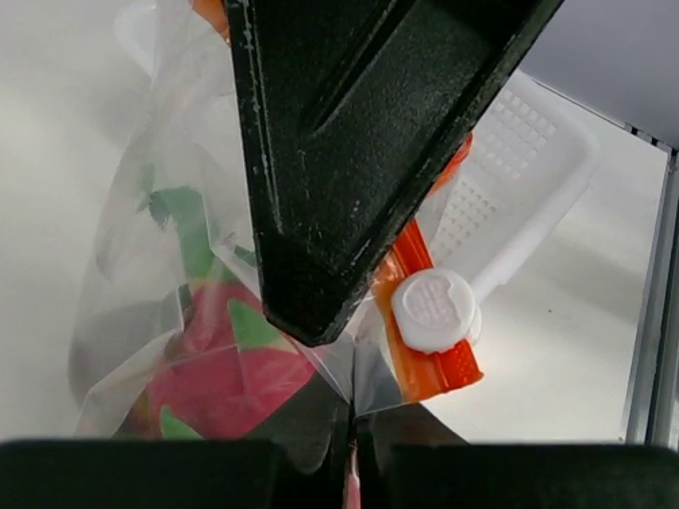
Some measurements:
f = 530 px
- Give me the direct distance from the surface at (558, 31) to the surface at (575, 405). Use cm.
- 49.3 centimetres
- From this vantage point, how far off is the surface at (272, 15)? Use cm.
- 9.0 centimetres
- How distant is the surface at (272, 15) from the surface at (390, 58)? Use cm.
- 2.1 centimetres
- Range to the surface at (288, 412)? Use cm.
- 9.2 centimetres
